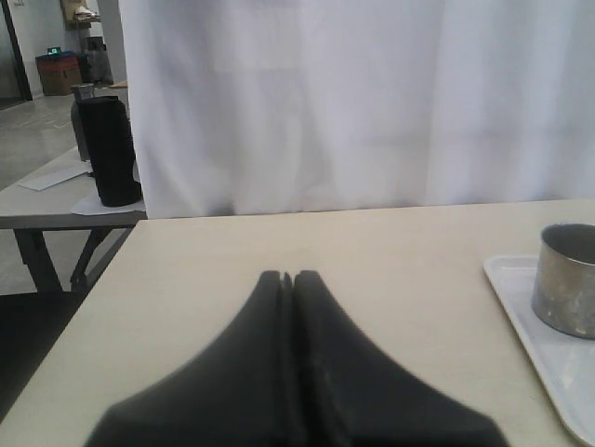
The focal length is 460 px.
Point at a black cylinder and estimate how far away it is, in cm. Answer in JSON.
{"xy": [106, 125], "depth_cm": 72.2}
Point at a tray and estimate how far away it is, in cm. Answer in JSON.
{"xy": [562, 358], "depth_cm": 39.0}
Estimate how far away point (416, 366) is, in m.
0.40
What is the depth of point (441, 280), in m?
0.51
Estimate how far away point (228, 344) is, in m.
0.08
